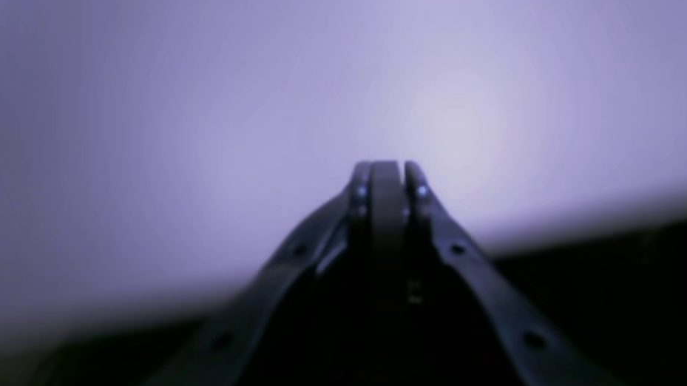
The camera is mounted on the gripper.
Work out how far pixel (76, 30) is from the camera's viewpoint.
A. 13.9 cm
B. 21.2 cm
B. 21.2 cm
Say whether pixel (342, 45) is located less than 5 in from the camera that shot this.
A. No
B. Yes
A. No
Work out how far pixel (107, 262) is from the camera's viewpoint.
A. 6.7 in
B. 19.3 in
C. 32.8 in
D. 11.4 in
A. 6.7 in
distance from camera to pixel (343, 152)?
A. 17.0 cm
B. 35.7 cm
A. 17.0 cm
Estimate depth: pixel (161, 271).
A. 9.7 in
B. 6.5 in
B. 6.5 in
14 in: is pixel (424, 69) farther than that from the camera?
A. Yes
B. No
B. No
